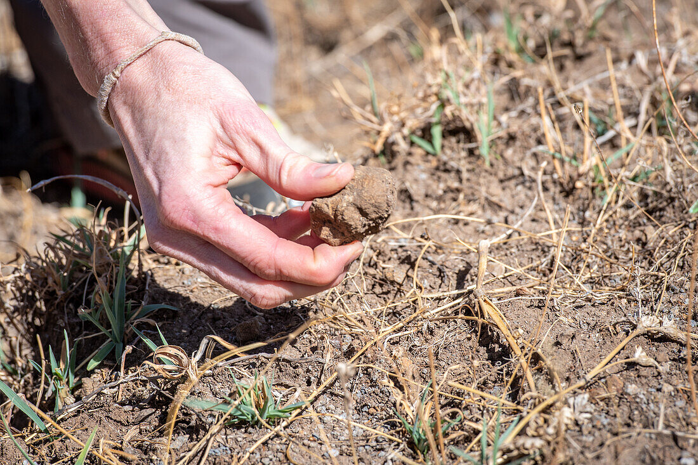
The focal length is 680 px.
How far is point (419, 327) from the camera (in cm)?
41.0
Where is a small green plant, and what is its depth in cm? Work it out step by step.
Location: (248, 403)
Edge pixels: (183, 402), (304, 403)
Span in the image = √((304 - 183)² + (403 - 402)²) = 121 px
True span ≈ 6.4 cm
Distance from the camera = focal length · true span / span in the image = 680 · 6.4 / 121 = 36.0 cm
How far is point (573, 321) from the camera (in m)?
0.390
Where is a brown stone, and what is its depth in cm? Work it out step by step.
Location: (355, 207)
Edge pixels: (318, 235), (395, 179)
Span in the image = √((395 - 318)² + (235 - 179)²) = 95 px
True span ≈ 5.0 cm
Distance from the camera = focal length · true span / span in the image = 680 · 5.0 / 95 = 35.8 cm
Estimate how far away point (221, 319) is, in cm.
43.6
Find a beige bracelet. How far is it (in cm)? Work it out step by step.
Location: (127, 61)
Edge pixels: (97, 101), (179, 33)
Span in the image = √((179 - 97)² + (101 - 33)²) = 107 px
True span ≈ 6.0 cm
Distance from the camera = focal length · true span / span in the image = 680 · 6.0 / 107 = 38.1 cm
